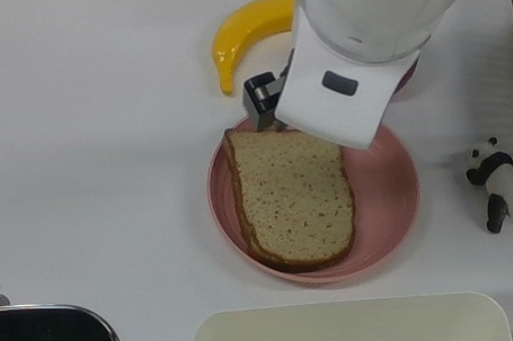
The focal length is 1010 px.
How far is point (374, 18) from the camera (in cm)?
54.4
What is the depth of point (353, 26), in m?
0.57
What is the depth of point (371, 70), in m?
0.61
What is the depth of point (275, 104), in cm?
72.0
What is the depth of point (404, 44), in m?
0.59
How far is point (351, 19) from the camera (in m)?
0.56
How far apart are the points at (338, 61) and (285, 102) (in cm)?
4.0
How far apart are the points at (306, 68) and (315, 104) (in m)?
0.02
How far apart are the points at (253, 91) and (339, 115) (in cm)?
12.3
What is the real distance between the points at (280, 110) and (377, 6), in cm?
10.8
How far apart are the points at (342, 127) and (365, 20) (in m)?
0.08
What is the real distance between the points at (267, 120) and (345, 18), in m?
0.20
